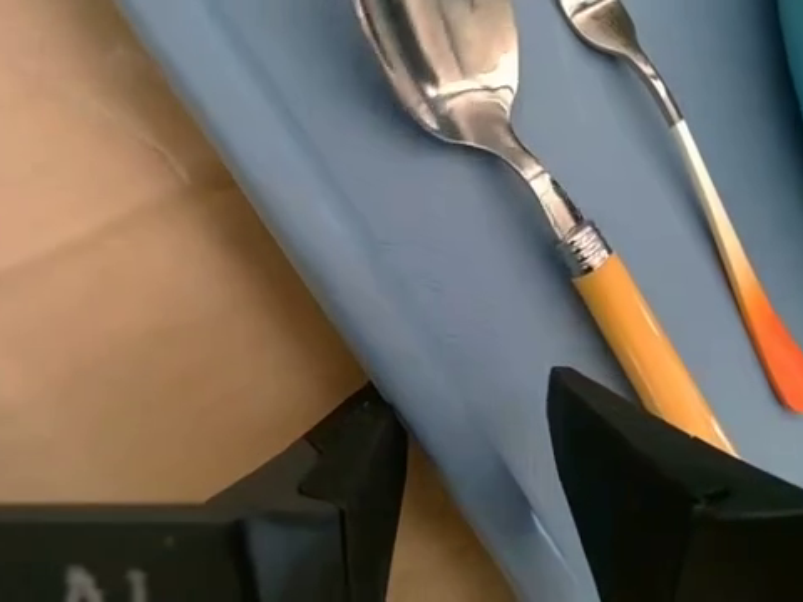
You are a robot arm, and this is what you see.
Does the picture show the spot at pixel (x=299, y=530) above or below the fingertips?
In the picture, the spot at pixel (x=299, y=530) is below the fingertips.

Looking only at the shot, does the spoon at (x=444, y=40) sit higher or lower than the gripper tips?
In the shot, the spoon at (x=444, y=40) appears higher than the gripper tips.

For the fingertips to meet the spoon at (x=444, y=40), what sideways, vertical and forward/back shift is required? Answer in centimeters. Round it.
My fingers reach the spoon at (x=444, y=40) once I move 1 centimeter to the left, 7 centimeters up and 3 centimeters forward.

